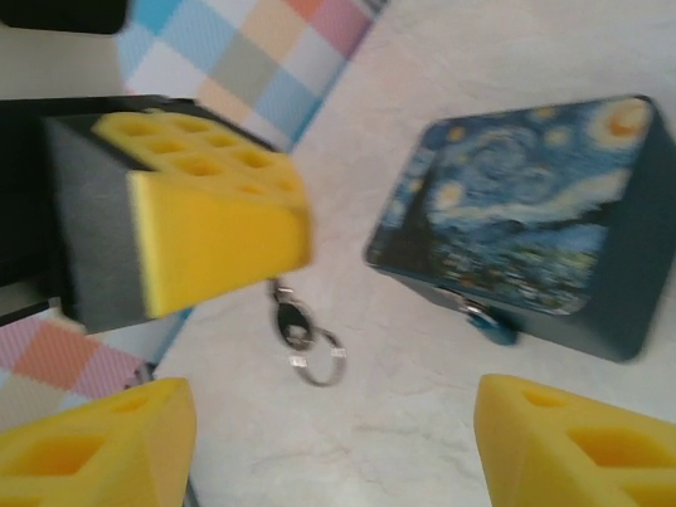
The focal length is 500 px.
If I pad the canvas so the tin at 533,215 ends up centred, which side needs no padding, left or right?
A) right
B) left
B
If every pixel's y were replaced by height minus y, which side would the tin at 533,215 land on, right or left?
A) left
B) right
B
